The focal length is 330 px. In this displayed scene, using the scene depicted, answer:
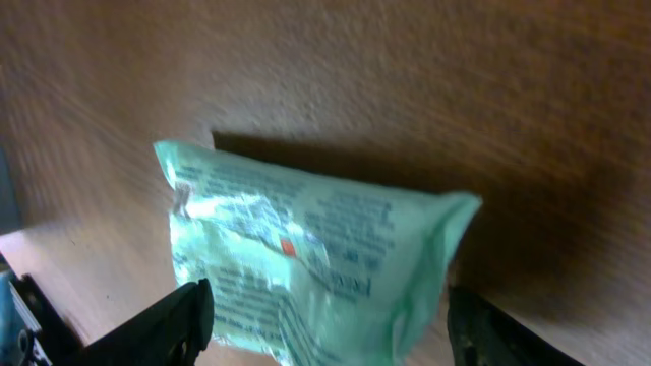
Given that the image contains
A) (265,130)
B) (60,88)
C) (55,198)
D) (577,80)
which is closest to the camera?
(577,80)

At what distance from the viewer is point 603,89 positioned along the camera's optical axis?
2.72 inches

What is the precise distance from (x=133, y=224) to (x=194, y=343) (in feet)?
0.522

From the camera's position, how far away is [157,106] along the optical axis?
0.167 m

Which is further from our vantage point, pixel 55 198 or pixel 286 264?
pixel 55 198

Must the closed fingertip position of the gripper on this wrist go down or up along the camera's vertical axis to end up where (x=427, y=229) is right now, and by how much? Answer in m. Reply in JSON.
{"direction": "up", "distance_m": 0.023}

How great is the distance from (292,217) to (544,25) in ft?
0.251

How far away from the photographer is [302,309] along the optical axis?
0.098 meters

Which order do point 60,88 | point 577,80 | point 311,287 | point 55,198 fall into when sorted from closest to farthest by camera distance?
point 577,80, point 311,287, point 60,88, point 55,198

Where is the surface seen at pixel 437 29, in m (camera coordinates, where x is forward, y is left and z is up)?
(0.084, -0.030, 0.039)

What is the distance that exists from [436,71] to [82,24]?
0.684 feet

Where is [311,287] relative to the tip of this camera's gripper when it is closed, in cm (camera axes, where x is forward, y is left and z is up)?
(0.1, 0.3, 0.4)

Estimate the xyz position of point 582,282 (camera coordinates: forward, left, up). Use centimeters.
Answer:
(8.0, -6.4, -2.5)

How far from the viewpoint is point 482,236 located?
0.299ft

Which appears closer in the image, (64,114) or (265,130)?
(265,130)

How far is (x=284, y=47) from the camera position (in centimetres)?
11.3

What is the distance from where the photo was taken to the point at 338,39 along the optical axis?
0.101 m

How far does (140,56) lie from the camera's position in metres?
0.164

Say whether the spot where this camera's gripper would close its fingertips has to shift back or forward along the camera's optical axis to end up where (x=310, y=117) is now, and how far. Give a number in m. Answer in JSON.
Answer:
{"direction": "forward", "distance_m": 0.020}

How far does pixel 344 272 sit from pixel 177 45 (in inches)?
4.89

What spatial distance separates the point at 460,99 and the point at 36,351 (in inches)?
21.69

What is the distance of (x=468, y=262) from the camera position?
9.5cm

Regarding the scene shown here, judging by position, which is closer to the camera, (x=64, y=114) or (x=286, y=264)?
(x=286, y=264)

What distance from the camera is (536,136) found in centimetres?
7.8

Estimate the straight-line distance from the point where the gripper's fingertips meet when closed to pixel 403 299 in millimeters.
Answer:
23

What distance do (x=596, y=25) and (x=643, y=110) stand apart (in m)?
0.020

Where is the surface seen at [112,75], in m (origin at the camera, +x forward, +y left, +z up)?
(0.186, 0.119, 0.060)
